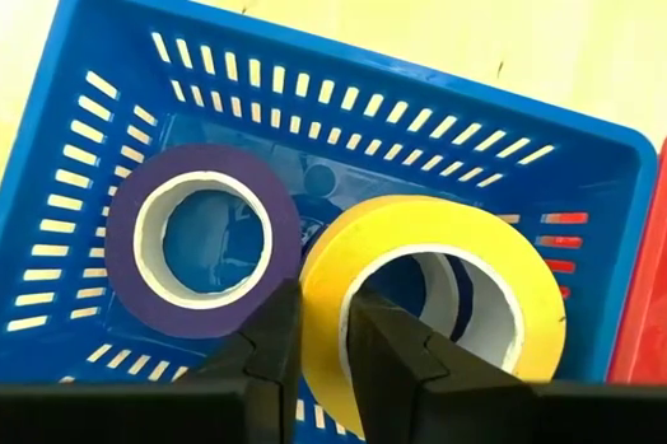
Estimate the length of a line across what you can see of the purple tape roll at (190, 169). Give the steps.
True size ≈ 6.1 cm
Edge pixels: (124, 304), (271, 172)
Apparent size = √((271 - 124)² + (304 - 172)²) = 198 px
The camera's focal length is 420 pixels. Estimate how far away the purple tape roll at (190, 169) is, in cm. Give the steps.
Distance from the camera = focal length · true size / apparent size = 420 · 6.1 / 198 = 12.9 cm
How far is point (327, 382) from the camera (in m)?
0.094
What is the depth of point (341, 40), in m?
0.159
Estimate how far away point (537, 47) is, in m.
0.160
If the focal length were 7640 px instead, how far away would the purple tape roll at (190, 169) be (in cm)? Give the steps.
Distance from the camera = focal length · true size / apparent size = 7640 · 6.1 / 198 = 235.4 cm
